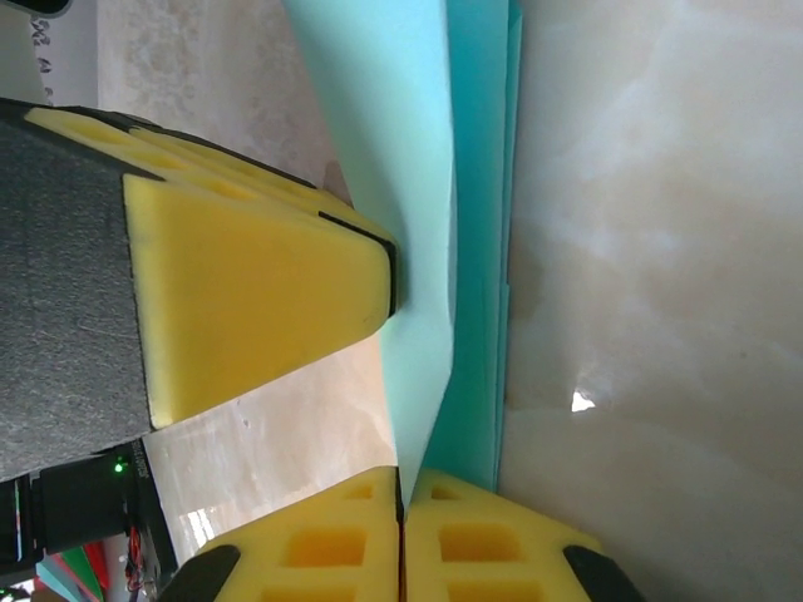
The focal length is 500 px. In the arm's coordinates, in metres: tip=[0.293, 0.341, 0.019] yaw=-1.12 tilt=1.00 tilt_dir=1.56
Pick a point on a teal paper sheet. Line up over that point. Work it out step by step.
Teal paper sheet: at (483, 25)
Spot straight below the gripper: (439, 481)
Error right in the picture ≈ 0.017 m
Error up in the picture ≈ 0.079 m
Picture right, in the arm's axes = (cos(yaw), sin(yaw)) = (cos(-1.12), sin(-1.12)) = (0.436, -0.900)
Picture up, in the arm's axes = (-sin(yaw), cos(yaw)) = (0.900, 0.436)
Move = error right × picture right + error up × picture up = 0.017 × (0.436, -0.900) + 0.079 × (0.900, 0.436) = (0.079, 0.019) m
New position = tip + move = (0.293, 0.341) + (0.079, 0.019) = (0.372, 0.360) m
Length of the move = √(0.079² + 0.019²) = 0.081 m
Lined up to begin with (within 0.02 m)? 0.081 ≥ 0.02, so no
